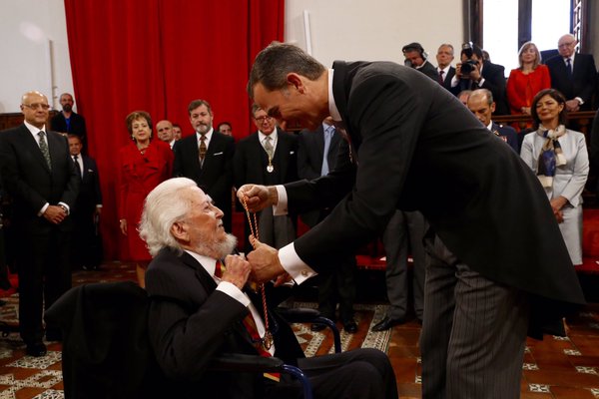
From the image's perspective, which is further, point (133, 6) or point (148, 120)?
point (133, 6)

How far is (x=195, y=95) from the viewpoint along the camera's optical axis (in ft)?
23.8

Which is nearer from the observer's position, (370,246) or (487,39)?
(370,246)

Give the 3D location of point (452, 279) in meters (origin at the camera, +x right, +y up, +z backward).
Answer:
(0.46, -0.24, -1.72)

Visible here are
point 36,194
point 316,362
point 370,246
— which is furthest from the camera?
point 370,246

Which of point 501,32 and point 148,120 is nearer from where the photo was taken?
point 148,120

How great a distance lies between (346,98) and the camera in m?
1.53

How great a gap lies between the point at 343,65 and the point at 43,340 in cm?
333

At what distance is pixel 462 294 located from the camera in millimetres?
1567

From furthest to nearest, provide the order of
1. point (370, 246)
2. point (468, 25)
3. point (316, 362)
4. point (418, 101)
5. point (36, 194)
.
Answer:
point (468, 25) → point (370, 246) → point (36, 194) → point (316, 362) → point (418, 101)

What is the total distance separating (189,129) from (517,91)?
396 centimetres

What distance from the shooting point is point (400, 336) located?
3.77 meters

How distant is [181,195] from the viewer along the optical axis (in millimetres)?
1923

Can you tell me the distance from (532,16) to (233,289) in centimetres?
665

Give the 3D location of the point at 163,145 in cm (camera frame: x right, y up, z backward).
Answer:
(-115, 46, -481)

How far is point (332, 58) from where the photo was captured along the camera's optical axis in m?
7.05

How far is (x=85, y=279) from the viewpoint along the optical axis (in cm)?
585

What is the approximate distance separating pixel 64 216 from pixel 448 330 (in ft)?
9.43

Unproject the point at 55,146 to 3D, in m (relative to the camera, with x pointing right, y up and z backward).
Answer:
(-1.67, 0.37, -3.89)

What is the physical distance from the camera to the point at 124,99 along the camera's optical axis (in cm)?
749

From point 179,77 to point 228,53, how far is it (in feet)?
2.43

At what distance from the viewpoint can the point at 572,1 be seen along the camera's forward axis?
6859 millimetres

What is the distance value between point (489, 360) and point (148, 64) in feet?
22.1
